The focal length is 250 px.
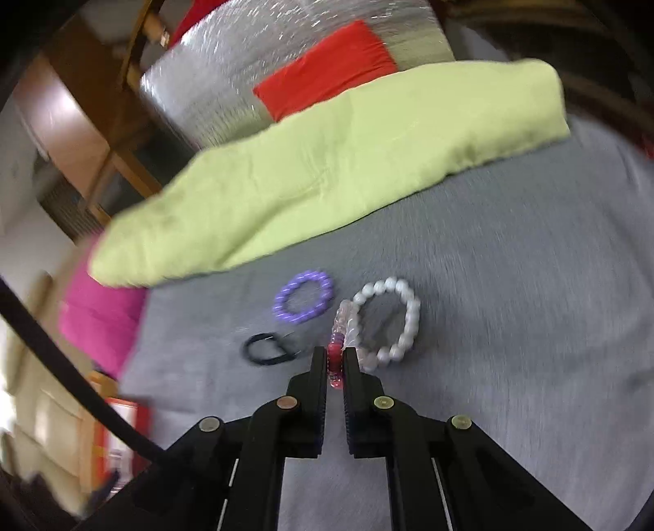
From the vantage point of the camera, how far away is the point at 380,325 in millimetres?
179

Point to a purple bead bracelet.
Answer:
(303, 302)

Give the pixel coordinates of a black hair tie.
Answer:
(266, 349)

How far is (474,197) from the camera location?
199 millimetres

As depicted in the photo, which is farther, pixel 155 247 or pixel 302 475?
pixel 155 247

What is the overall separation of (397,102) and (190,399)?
1.403ft

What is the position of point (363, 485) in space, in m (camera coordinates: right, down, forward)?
(0.019, 0.120, 0.117)

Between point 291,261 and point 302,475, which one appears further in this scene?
point 291,261

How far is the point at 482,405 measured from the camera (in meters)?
0.113

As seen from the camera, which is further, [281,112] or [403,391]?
[281,112]

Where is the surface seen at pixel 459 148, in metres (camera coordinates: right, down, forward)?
(0.127, -0.139, 0.198)

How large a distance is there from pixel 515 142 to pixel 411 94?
5.13 inches

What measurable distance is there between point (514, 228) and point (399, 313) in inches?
4.77

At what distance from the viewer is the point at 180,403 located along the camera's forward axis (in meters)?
0.248

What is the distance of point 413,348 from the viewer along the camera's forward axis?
15.6 centimetres

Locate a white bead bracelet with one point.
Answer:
(393, 319)

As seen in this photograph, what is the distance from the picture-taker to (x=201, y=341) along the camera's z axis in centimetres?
29.1

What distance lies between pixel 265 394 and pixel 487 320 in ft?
0.594

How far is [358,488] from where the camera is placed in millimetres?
117

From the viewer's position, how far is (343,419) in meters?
0.151
